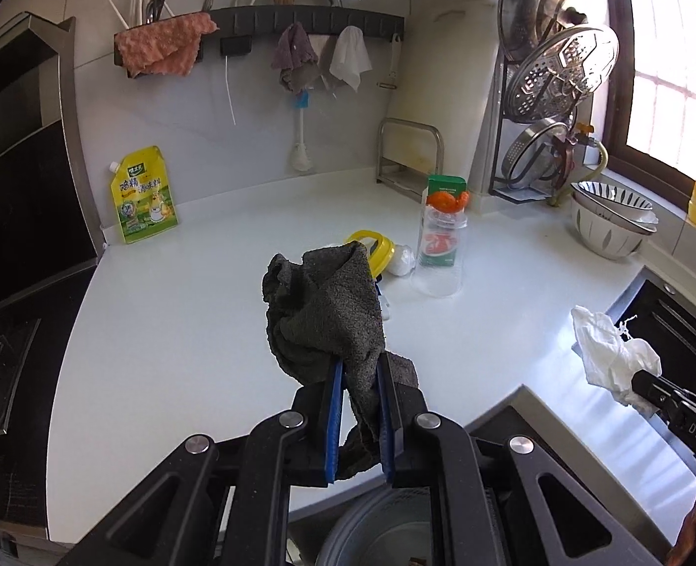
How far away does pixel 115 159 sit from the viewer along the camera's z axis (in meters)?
0.439

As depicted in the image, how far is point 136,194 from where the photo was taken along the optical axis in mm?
482

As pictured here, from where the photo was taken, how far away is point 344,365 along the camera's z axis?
106mm

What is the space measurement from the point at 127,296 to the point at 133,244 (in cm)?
19.7

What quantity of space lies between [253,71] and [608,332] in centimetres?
68.3

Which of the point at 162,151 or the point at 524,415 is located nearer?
the point at 524,415

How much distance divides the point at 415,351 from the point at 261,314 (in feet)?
0.576

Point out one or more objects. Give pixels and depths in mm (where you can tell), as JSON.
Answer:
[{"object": "grey bin", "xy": [374, 548]}, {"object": "yellow pouch", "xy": [143, 196], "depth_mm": 493}, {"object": "counter", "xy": [185, 340], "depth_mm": 301}, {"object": "juice carton", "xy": [446, 191], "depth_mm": 349}, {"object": "clear bottle", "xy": [441, 251]}, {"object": "yellow-lidded jar", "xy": [374, 248], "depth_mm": 353}]

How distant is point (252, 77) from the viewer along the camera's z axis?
1.582 feet

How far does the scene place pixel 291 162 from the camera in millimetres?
627

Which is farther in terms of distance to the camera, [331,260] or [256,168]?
[256,168]

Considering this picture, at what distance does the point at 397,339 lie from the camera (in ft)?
1.004

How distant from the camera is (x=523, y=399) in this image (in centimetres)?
24.9

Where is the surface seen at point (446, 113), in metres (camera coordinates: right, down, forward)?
(0.181, -0.316, 0.482)

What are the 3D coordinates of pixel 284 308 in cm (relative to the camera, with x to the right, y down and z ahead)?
(-2.7, 1.1, 12.8)

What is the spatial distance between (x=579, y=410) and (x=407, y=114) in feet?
2.028

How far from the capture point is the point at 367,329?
11.1 cm

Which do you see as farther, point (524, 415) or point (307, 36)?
point (307, 36)
